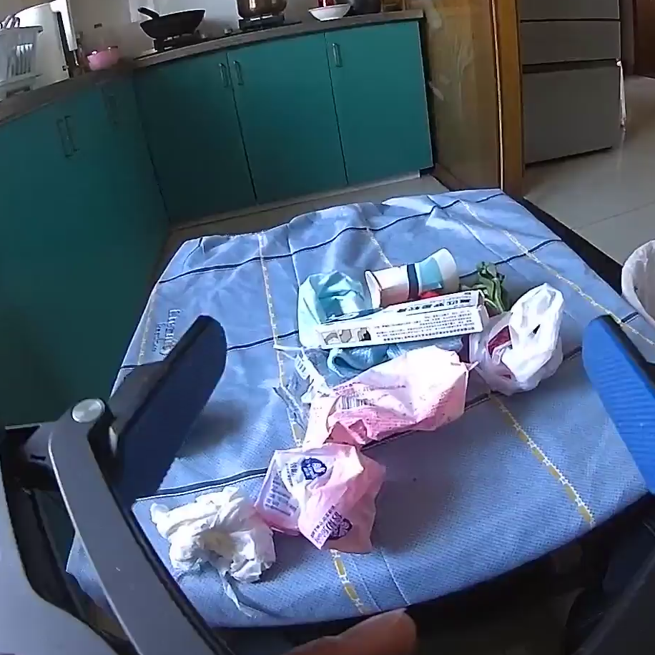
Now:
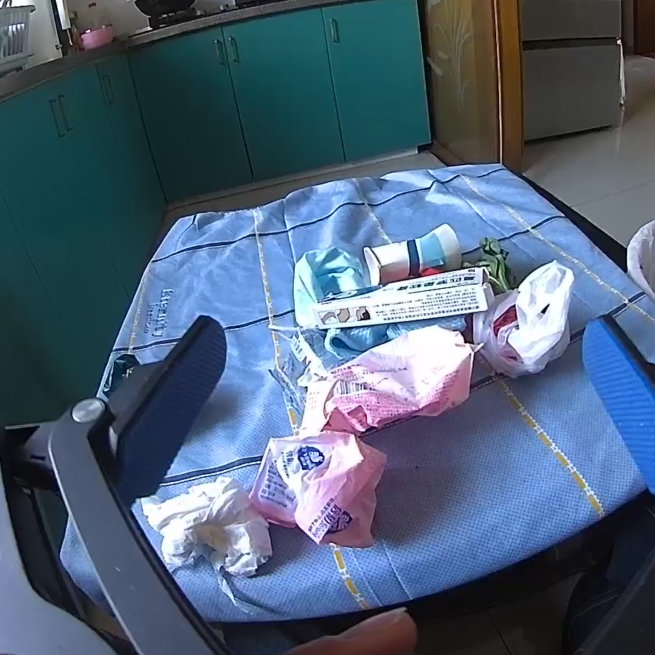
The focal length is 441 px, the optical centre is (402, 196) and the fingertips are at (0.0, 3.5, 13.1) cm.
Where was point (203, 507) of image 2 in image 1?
[211, 514]
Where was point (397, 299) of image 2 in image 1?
[396, 320]
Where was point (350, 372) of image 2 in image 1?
[352, 389]
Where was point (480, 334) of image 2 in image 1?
[476, 353]
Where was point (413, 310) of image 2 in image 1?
[412, 331]
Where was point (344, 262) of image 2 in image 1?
[346, 285]
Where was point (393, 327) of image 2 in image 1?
[393, 348]
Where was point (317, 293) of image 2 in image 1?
[320, 315]
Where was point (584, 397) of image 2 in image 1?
[577, 413]
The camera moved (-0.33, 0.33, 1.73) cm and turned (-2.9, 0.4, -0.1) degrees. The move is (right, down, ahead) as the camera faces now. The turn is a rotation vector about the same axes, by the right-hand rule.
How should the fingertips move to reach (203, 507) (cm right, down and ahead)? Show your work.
Match in image 1: (211, 514)
Lens distortion: too large to triangulate
Depth by eye ≈ 18.5 cm
Right of the camera ≈ -11.3 cm
Down from the camera ≈ 17.7 cm
Offset = (right, down, depth) - fingertips = (-11.3, 17.7, 18.5) - (0.0, 3.5, 13.1) = (-11.3, 14.2, 5.4) cm
Between the fingers? no
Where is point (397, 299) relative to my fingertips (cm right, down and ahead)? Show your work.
Match in image 1: (396, 320)
Lens distortion: small
Corrected for the turn = (396, 320) rotated by (2.9, -0.4, 0.1) degrees = (393, 296)
Disparity in x = 393 - 397 = -4 px, too small to triangulate
Depth by eye ≈ 31.7 cm
Right of the camera = (x - centre x) * depth / focal length = (397 - 402) * 31.7 / 441 = -0.4 cm
Down from the camera = (y - centre y) * depth / focal length = (299 - 196) * 31.7 / 441 = 7.4 cm
Offset = (right, down, depth) - fingertips = (-0.4, 7.4, 31.7) - (0.0, 3.5, 13.1) = (-0.4, 3.9, 18.6) cm
Between the fingers? no
